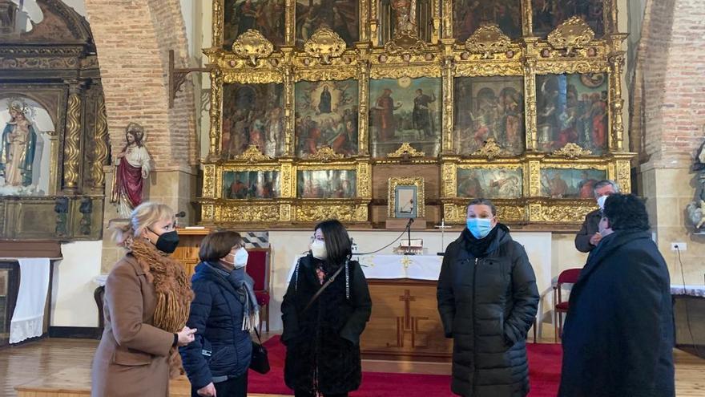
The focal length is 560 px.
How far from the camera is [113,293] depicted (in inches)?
93.7

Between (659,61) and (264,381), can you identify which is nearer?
(264,381)

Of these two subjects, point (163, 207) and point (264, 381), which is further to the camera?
point (264, 381)

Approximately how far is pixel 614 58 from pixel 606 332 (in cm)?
701

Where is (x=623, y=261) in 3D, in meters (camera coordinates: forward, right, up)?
(2.43, 1.18, -0.28)

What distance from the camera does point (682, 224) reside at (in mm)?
7852

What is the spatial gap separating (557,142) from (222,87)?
537cm

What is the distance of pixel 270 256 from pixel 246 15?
408 cm

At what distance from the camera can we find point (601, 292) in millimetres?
2494

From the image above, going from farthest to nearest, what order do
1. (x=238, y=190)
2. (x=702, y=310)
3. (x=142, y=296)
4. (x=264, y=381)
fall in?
(x=238, y=190) > (x=702, y=310) > (x=264, y=381) > (x=142, y=296)

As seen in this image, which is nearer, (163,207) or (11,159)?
(163,207)

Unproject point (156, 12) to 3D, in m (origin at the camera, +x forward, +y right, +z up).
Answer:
(8.56, -3.01, 2.85)

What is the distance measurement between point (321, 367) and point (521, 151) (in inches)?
247

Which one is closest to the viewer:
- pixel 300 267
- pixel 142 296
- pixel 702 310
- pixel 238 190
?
pixel 142 296

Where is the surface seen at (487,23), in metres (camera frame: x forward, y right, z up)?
(8.81, 2.13, 2.76)

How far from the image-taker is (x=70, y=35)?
9.20 m

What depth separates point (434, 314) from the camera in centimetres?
565

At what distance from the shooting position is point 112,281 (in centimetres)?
239

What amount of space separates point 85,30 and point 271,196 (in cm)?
414

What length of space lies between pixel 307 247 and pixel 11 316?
4.26 meters

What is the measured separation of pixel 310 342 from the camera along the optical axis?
3.19 meters

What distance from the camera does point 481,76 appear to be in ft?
28.6

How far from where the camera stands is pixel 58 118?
9.12 meters
